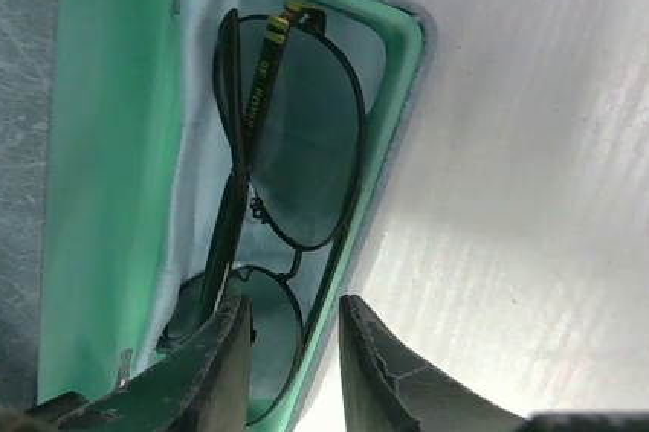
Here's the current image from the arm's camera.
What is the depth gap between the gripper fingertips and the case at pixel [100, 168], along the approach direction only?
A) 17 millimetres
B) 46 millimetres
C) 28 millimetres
C)

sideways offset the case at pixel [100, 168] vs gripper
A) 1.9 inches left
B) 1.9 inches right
A)

